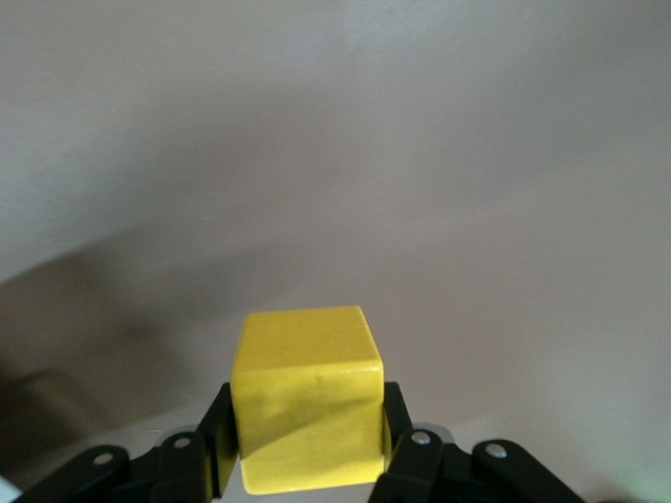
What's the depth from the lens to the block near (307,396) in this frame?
Its depth is about 13.7 centimetres.
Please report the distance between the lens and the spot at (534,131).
I'd estimate 33.1 centimetres.
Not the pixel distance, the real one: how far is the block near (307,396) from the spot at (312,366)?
Around 1.0 centimetres, point to point.
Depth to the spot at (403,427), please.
It's about 12.3 centimetres away.
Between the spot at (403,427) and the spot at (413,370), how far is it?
I'd say 31.9 centimetres.
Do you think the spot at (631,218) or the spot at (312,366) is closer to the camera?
I'd say the spot at (312,366).
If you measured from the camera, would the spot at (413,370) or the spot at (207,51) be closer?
That's the spot at (207,51).
